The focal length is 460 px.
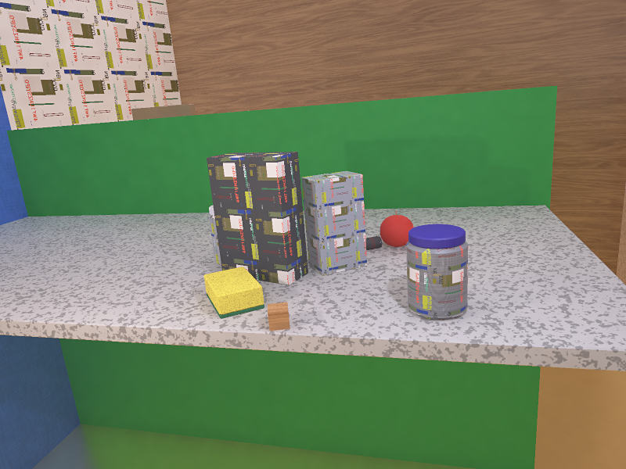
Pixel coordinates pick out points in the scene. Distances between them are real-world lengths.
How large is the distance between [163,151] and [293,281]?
2.748 ft

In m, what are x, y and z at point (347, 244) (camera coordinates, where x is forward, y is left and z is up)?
(0.861, -0.063, -0.018)

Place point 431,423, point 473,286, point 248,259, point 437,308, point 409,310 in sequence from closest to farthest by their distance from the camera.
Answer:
1. point 437,308
2. point 409,310
3. point 473,286
4. point 248,259
5. point 431,423

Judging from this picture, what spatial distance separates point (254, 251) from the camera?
2.771 ft

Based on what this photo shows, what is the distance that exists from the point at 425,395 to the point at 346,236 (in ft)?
2.811

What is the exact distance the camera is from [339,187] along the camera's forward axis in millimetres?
830

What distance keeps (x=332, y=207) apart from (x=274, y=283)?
17.2cm

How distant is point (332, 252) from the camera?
0.853 m

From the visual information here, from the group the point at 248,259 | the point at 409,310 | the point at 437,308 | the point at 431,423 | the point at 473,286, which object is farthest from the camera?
the point at 431,423

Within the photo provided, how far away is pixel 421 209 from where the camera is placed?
130.0 cm

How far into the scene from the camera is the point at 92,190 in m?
1.563

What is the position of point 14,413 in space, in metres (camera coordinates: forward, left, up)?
(1.600, 1.030, -0.619)

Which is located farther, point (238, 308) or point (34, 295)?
point (34, 295)

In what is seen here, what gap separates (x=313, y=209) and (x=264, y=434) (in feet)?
3.788

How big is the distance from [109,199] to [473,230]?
3.834ft

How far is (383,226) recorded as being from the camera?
38.20 inches

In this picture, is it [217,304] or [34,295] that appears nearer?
[217,304]

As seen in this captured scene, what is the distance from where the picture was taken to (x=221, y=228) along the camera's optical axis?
2.863ft

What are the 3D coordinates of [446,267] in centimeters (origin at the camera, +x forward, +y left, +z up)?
(62.5, -18.0, -4.5)

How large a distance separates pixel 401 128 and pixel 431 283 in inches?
28.68

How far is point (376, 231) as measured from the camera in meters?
1.114

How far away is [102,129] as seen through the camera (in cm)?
148.9

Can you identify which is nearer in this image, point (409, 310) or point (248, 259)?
point (409, 310)
